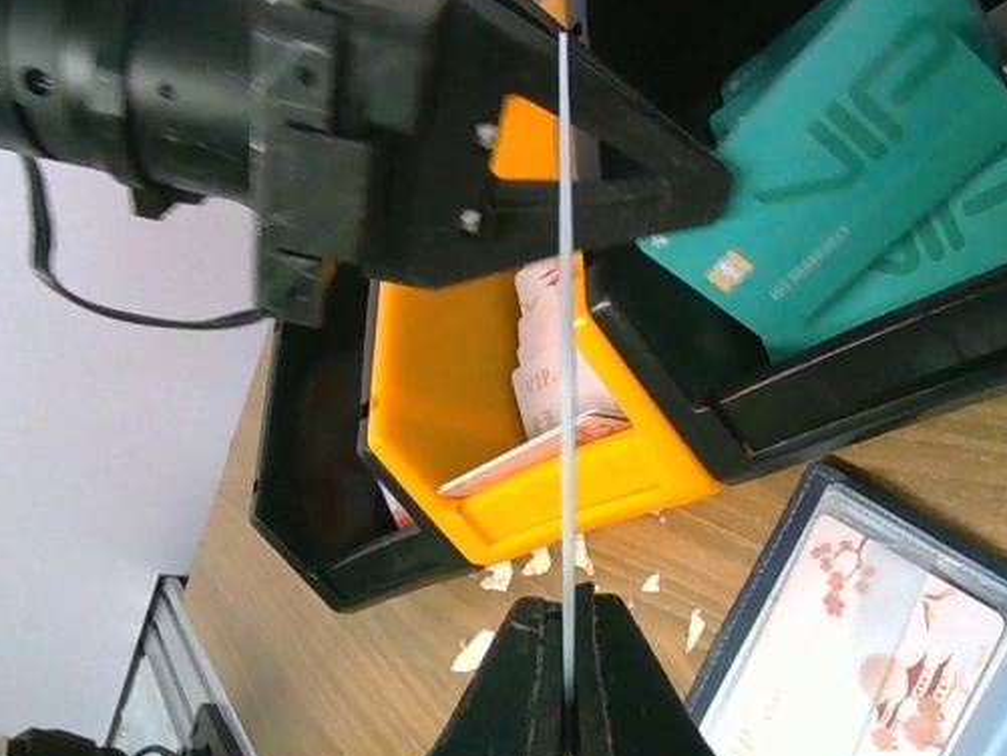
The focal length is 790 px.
### Need to know how long the teal card at pixel (x=887, y=113) is before moving on.
Approximately 8.4cm.

### Estimate the camera's range to the teal card at pixel (x=887, y=113).
18.6cm from the camera.

